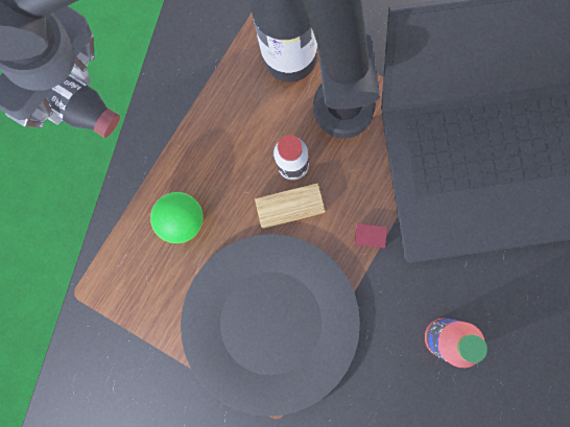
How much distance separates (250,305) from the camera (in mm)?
845

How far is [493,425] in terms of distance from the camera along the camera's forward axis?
812 millimetres

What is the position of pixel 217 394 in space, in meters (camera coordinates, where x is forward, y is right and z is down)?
(0.823, -0.086, 0.232)

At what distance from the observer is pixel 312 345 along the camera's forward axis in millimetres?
834

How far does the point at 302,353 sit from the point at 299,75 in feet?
1.230

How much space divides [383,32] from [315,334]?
1.417 ft

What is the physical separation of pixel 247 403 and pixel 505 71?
54.6cm

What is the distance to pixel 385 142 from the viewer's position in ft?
2.838

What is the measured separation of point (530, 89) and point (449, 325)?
0.355 metres

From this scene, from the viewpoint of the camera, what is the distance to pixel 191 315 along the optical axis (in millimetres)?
838

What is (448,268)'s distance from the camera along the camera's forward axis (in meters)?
0.840

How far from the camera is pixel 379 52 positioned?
0.881 meters

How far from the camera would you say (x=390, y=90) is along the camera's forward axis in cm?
81.4

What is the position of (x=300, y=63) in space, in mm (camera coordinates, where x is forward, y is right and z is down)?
(818, 20, -196)

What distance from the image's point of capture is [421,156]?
84.7cm

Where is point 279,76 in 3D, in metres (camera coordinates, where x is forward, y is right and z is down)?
(0.869, -0.007, -0.189)
